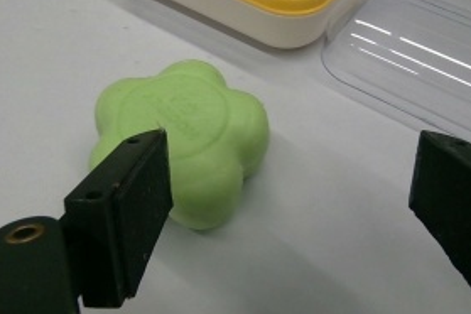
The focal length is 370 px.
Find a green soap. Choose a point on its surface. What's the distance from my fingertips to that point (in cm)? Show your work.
Where the fingertips would meet: at (288, 161), depth ≈ 11.2 cm
Green soap: at (211, 117), depth ≈ 12.5 cm
Forward = object depth - fingertip depth = 12.5 - 11.2 = 1.3 cm
Right of the fingertips ≈ -2.5 cm
Down from the fingertips ≈ -1.4 cm
Total distance = √(forward² + right² + down²) = √(1.3² + (-2.5)² + (-1.4)²) = 3.1 cm
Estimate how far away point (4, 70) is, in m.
0.184
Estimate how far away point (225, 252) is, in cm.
13.4
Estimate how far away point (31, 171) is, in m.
0.151
